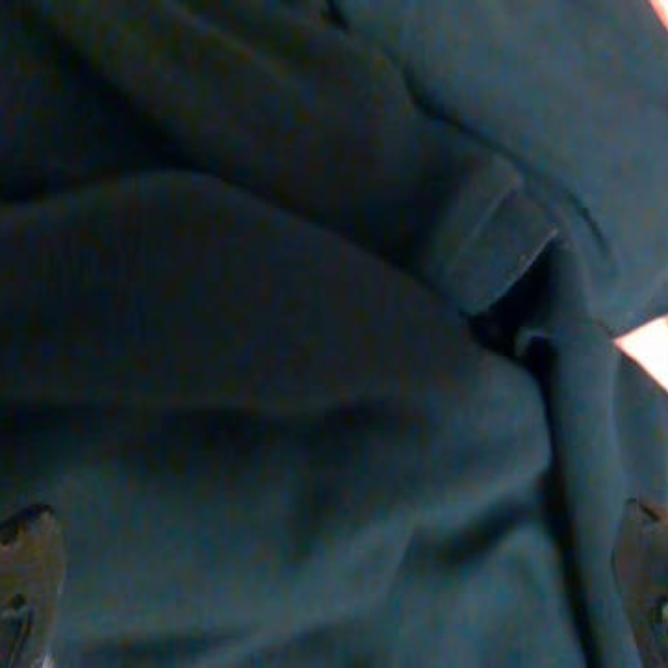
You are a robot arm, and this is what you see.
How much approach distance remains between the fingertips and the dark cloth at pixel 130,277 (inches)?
2.7 inches
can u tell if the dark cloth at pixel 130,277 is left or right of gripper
Left
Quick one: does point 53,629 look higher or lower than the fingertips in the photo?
Lower
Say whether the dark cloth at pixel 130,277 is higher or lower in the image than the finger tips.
Higher
